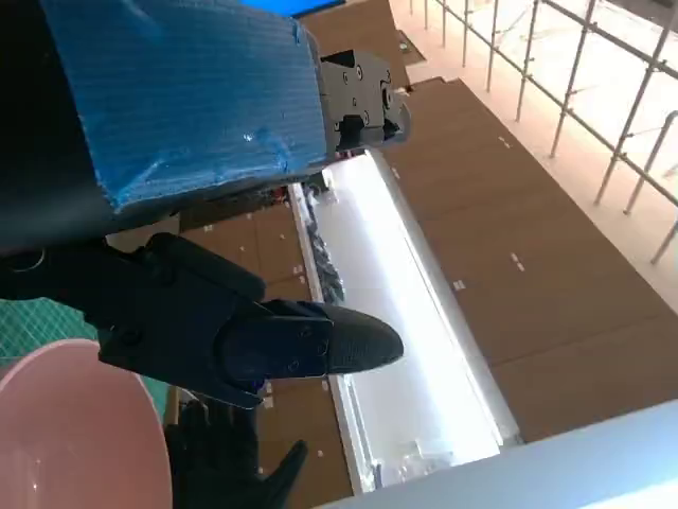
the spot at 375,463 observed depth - 1.79 meters
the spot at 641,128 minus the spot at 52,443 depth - 2.08 meters
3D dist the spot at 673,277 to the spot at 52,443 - 2.75 meters
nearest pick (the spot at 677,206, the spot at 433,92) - the spot at 677,206
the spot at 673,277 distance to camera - 2.19 meters
